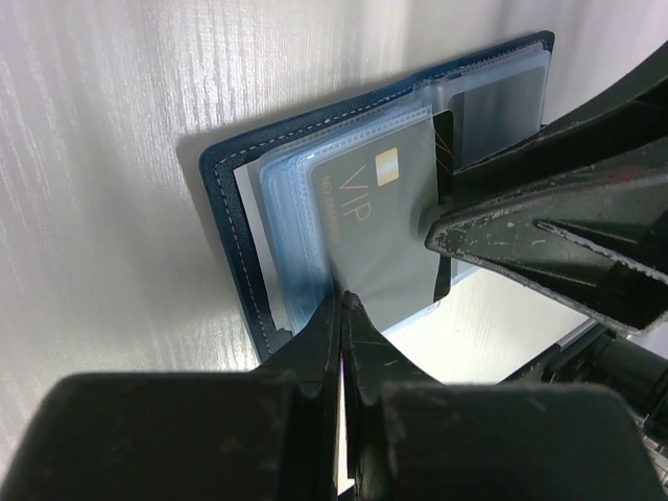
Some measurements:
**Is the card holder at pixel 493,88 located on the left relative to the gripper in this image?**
No.

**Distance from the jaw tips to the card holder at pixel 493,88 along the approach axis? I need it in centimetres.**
6.4

